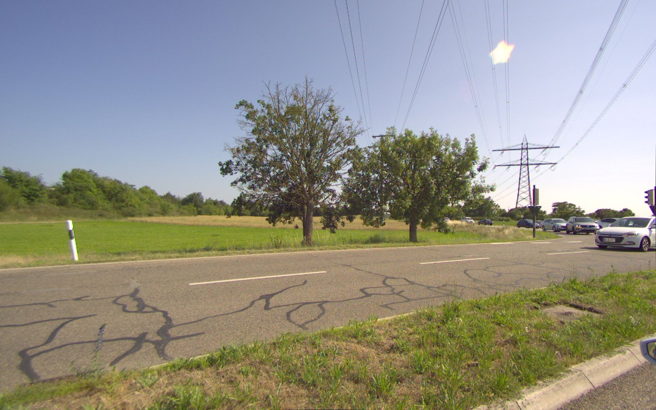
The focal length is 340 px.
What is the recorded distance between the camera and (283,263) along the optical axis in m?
8.49

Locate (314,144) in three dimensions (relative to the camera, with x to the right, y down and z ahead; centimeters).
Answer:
(-68, -256, 1422)

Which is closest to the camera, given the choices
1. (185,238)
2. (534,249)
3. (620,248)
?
(534,249)

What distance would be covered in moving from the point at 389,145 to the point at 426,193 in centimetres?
291

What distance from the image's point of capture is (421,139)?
16.4 metres

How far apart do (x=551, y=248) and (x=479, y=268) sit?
277 inches

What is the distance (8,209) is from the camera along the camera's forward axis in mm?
48015

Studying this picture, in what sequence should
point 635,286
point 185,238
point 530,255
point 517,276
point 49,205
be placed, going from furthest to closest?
point 49,205 > point 185,238 > point 530,255 > point 517,276 > point 635,286

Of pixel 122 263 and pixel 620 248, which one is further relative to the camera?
pixel 620 248

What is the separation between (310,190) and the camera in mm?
14678

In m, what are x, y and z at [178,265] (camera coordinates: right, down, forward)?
(-3.58, 1.32, 7.90)

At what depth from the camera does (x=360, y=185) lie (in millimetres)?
17549

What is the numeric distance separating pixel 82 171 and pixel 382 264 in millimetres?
81209

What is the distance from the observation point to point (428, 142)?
52.6 feet

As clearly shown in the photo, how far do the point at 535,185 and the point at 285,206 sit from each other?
716 inches

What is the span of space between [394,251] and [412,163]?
6184 mm

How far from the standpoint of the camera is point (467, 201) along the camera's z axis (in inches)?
708

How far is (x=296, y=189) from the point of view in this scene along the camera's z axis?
13.9 metres

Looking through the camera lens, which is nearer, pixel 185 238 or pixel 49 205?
pixel 185 238

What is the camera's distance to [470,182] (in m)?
18.1

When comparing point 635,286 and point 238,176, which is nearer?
point 635,286

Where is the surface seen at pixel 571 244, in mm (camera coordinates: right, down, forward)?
(10918, 1609, 15261)

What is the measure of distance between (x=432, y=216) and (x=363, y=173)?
175 inches
